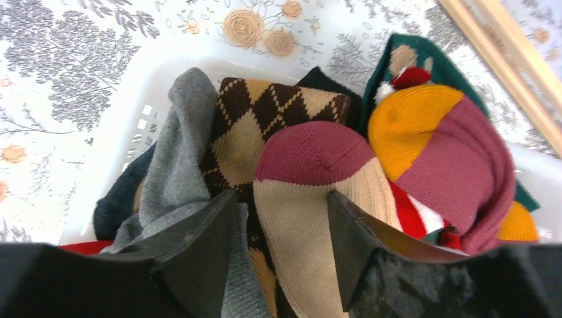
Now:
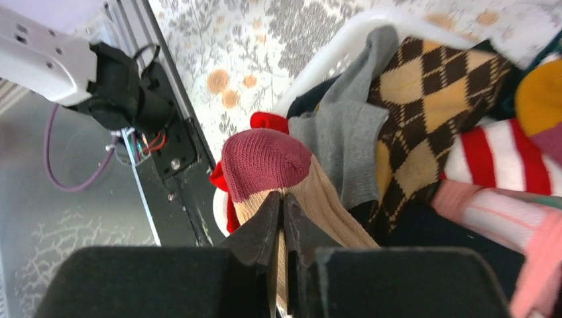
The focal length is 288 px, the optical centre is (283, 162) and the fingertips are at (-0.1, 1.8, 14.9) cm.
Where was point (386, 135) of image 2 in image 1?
[252, 238]
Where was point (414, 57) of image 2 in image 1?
[244, 110]
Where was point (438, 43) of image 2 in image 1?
[264, 81]
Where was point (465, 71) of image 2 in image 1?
[307, 117]
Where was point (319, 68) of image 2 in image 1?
[121, 142]
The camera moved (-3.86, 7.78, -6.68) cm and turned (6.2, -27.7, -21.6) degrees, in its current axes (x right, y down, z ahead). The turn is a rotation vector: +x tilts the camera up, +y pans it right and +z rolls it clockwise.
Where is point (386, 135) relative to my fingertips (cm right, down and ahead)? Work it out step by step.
Same point in image 1: (252, 238)
Lens distortion: small
Without the rotation = (252, 238) rotated by (-6.2, 27.7, 21.6) degrees = (359, 286)
Shift in y = 286 - 135 = 151 px
Pixels from centre = 286 - 162 = 124 px
Depth = (focal length * move down - pixels from centre * move ahead) / shift = (288 * 7.78 - 124 * (-6.68)) / 151 = (2240.64 - (-828.32)) / 151 = 3068.96 / 151 = 20.3 cm
Right of the camera = (x - centre x) * depth / focal length = (386 - 283) * 20.3 / 288 = 7.3 cm
Down from the camera = (y - centre y) * depth / focal length = (135 - 162) * 20.3 / 288 = -1.9 cm
From the fingertips = (right, down, depth) - fingertips = (7.3, -1.9, 20.3) - (-0.1, 1.8, 14.9) = (7.4, -3.7, 5.4) cm
Between the fingers? no
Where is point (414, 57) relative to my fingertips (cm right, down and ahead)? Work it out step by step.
Same point in image 1: (244, 110)
Lens distortion: small
Without the rotation = (244, 110) rotated by (-6.2, 27.7, 21.6) degrees = (402, 155)
Shift in y = 155 - 57 = 98 px
Pixels from centre = 155 - 162 = -7 px
Depth = (focal length * move down - pixels from centre * move ahead) / shift = (288 * 7.78 - (-7) * (-6.68)) / 98 = (2240.64 - 46.76) / 98 = 2193.88 / 98 = 22.4 cm
Right of the camera = (x - centre x) * depth / focal length = (414 - 283) * 22.4 / 288 = 10.2 cm
Down from the camera = (y - centre y) * depth / focal length = (57 - 162) * 22.4 / 288 = -8.2 cm
From the fingertips = (right, down, depth) - fingertips = (10.2, -8.2, 22.4) - (-0.1, 1.8, 14.9) = (10.3, -10.0, 7.5) cm
Between the fingers? no
